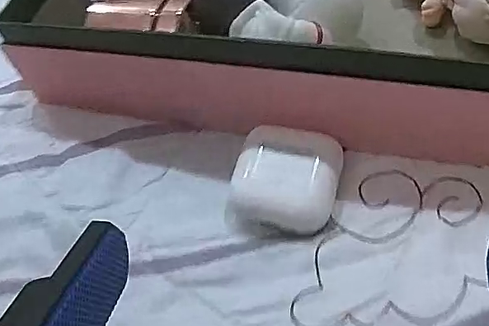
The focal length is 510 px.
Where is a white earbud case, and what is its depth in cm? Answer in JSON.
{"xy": [285, 190], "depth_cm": 19.3}
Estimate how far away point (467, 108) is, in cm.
18.1
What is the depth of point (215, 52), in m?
0.193
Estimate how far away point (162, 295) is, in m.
0.187
